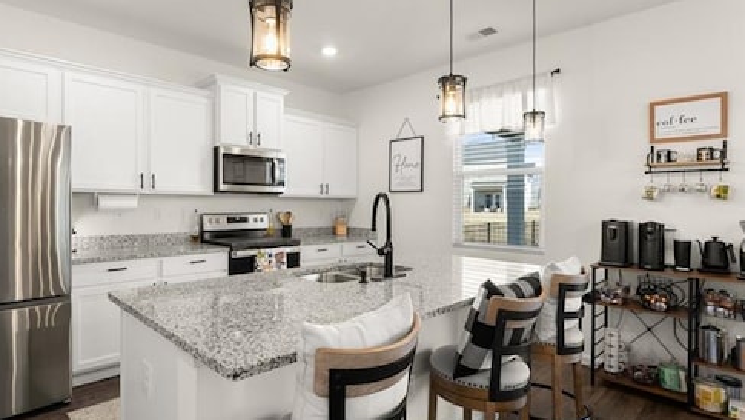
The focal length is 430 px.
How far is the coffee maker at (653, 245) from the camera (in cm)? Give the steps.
Endpoints: (651, 220), (651, 270)
Real size ~ 34.9 cm
Size in the image = 270 - 220 = 50 px
Distance from the camera = focal length * real size / size in the image = 430 * 34.9 / 50 = 300.1 cm
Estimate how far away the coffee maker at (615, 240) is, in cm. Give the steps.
Endpoints: (617, 219), (617, 266)
Real size ~ 34.4 cm
Size in the image = 266 - 219 = 47 px
Distance from the camera = focal length * real size / size in the image = 430 * 34.4 / 47 = 314.7 cm
